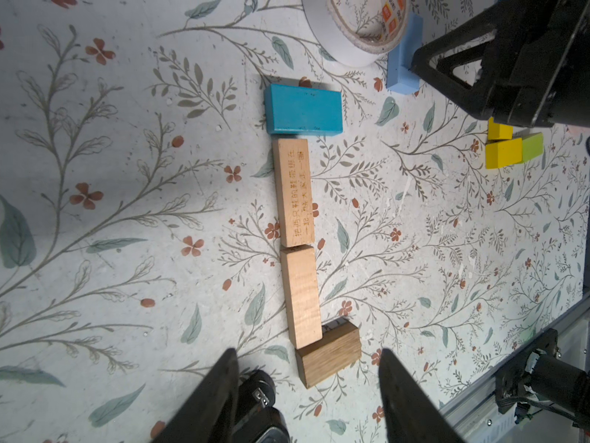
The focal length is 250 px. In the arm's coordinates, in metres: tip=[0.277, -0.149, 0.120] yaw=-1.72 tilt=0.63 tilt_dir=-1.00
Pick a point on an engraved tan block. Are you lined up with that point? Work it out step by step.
Engraved tan block: pixel (294, 192)
Going straight down, the gripper lands at: (241, 284)
Gap right in the picture ≈ 0.037 m
Gap up in the picture ≈ 0.063 m
Picture right, in the arm's axes = (cos(yaw), sin(yaw)) = (cos(-1.72), sin(-1.72)) = (-0.149, -0.989)
Picture up, in the arm's axes = (-sin(yaw), cos(yaw)) = (0.989, -0.149)
Move = gap right × picture right + gap up × picture up = 0.037 × (-0.149, -0.989) + 0.063 × (0.989, -0.149) = (0.057, -0.046) m
New position = tip + move = (0.277, -0.149) + (0.057, -0.046) = (0.334, -0.195) m
Distance to move = √(0.057² + (-0.046)²) = 0.073 m
Lined up (within 0.02 m)? 0.073 ≥ 0.02, so no
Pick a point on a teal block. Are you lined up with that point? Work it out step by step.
Teal block: pixel (303, 109)
Going straight down, the gripper lands at: (241, 284)
Gap right in the picture ≈ 0.042 m
Gap up in the picture ≈ 0.119 m
Picture right, in the arm's axes = (cos(yaw), sin(yaw)) = (cos(-1.72), sin(-1.72)) = (-0.149, -0.989)
Picture up, in the arm's axes = (-sin(yaw), cos(yaw)) = (0.989, -0.149)
Move = gap right × picture right + gap up × picture up = 0.042 × (-0.149, -0.989) + 0.119 × (0.989, -0.149) = (0.111, -0.059) m
New position = tip + move = (0.277, -0.149) + (0.111, -0.059) = (0.388, -0.208) m
Distance to move = √(0.111² + (-0.059)²) = 0.126 m
Lined up (within 0.02 m)? 0.126 ≥ 0.02, so no
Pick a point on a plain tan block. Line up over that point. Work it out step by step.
Plain tan block: pixel (301, 296)
Going straight down, the gripper lands at: (241, 284)
Gap right in the picture ≈ 0.043 m
Gap up in the picture ≈ -0.013 m
Picture right, in the arm's axes = (cos(yaw), sin(yaw)) = (cos(-1.72), sin(-1.72)) = (-0.149, -0.989)
Picture up, in the arm's axes = (-sin(yaw), cos(yaw)) = (0.989, -0.149)
Move = gap right × picture right + gap up × picture up = 0.043 × (-0.149, -0.989) + (-0.013) × (0.989, -0.149) = (-0.019, -0.041) m
New position = tip + move = (0.277, -0.149) + (-0.019, -0.041) = (0.258, -0.190) m
Distance to move = √((-0.019)² + (-0.041)²) = 0.045 m
Lined up to begin with (within 0.02 m)? 0.045 ≥ 0.02, so no
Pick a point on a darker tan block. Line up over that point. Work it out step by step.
Darker tan block: pixel (329, 355)
Going straight down, the gripper lands at: (241, 284)
Gap right in the picture ≈ 0.069 m
Gap up in the picture ≈ -0.065 m
Picture right, in the arm's axes = (cos(yaw), sin(yaw)) = (cos(-1.72), sin(-1.72)) = (-0.149, -0.989)
Picture up, in the arm's axes = (-sin(yaw), cos(yaw)) = (0.989, -0.149)
Move = gap right × picture right + gap up × picture up = 0.069 × (-0.149, -0.989) + (-0.065) × (0.989, -0.149) = (-0.075, -0.059) m
New position = tip + move = (0.277, -0.149) + (-0.075, -0.059) = (0.202, -0.208) m
Distance to move = √((-0.075)² + (-0.059)²) = 0.095 m
Lined up to begin with (within 0.02 m)? 0.095 ≥ 0.02, so no
